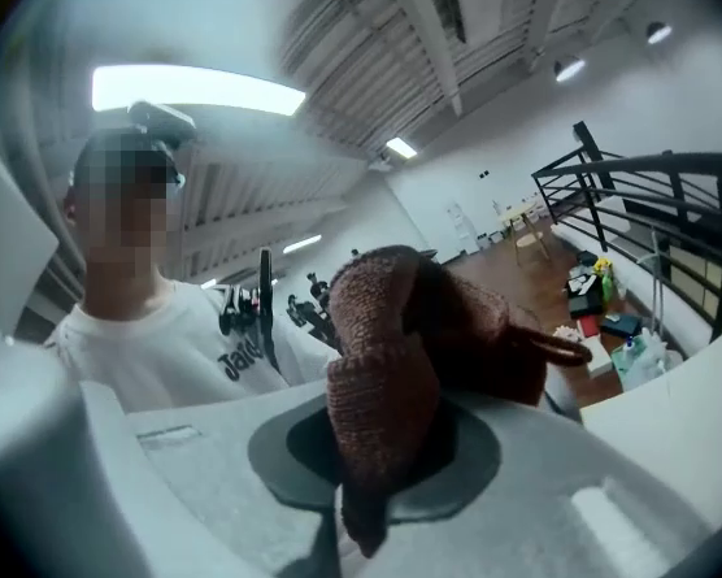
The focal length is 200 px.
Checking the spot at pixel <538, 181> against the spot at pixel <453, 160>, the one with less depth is the spot at pixel <538, 181>.
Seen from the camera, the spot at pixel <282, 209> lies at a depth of 11.8 feet.
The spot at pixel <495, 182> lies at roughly 10.6 feet from the camera.
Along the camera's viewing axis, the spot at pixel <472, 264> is 11.5 feet out.
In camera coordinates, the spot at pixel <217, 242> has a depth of 8.8 feet.
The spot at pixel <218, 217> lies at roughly 8.6 feet from the camera.
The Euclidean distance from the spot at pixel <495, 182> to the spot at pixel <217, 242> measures 17.3 feet.
